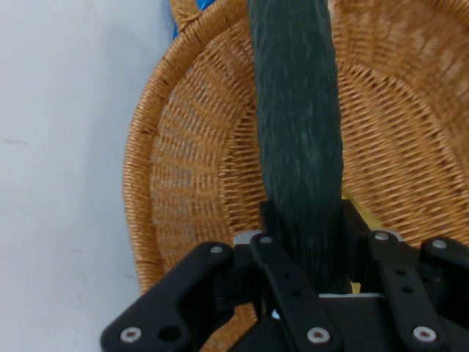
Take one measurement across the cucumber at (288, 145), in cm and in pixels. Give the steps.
Real size ≈ 3.3 cm
Endpoints: (259, 148), (341, 142)
Size in the image = sqrt((341 - 259)^2 + (148 - 142)^2) = 82 px
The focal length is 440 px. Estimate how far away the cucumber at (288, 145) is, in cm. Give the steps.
Depth = focal length * real size / size in the image = 440 * 3.3 / 82 = 17.7 cm
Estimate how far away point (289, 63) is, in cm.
17.6
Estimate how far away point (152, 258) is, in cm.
27.3
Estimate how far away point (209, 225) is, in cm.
30.5
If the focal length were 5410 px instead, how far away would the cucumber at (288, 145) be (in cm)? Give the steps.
Depth = focal length * real size / size in the image = 5410 * 3.3 / 82 = 217.7 cm
